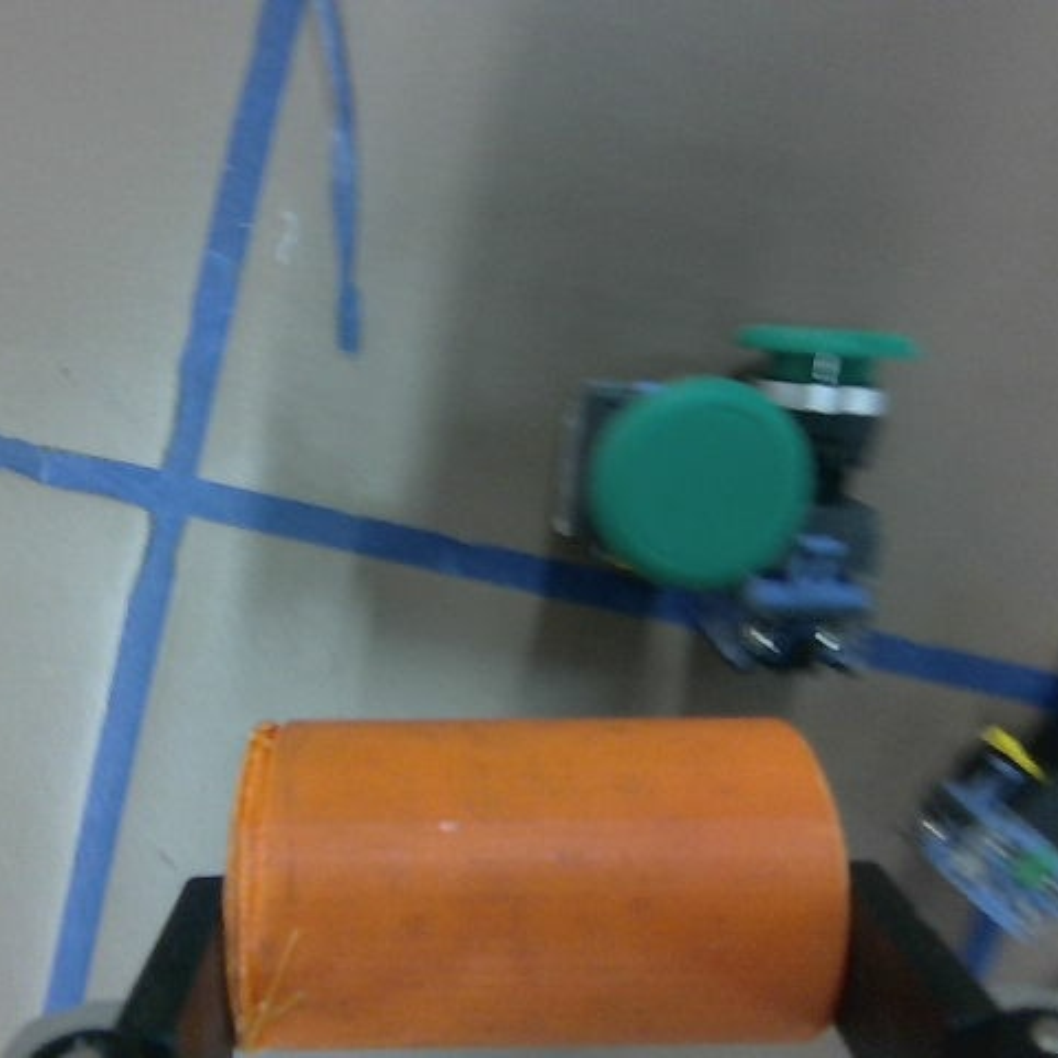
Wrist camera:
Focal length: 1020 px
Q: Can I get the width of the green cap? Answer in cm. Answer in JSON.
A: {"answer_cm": 4.0}
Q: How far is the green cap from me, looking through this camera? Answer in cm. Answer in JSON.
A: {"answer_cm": 18.1}
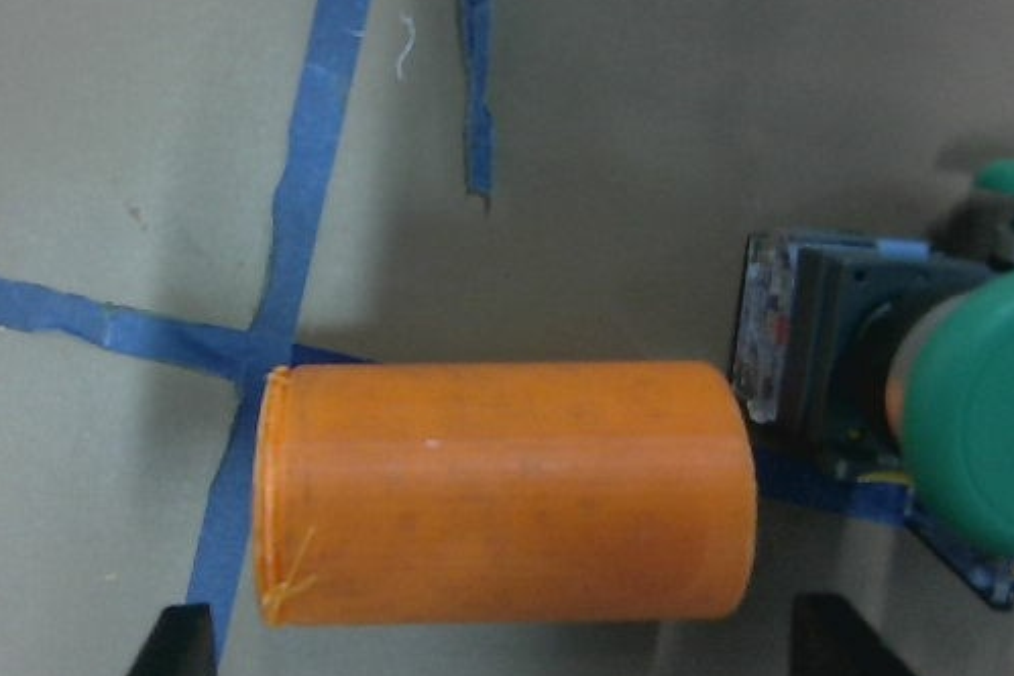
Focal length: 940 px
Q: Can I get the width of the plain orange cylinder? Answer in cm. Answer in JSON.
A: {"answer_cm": 4.4}
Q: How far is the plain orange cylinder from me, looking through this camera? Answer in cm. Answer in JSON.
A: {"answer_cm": 15.1}
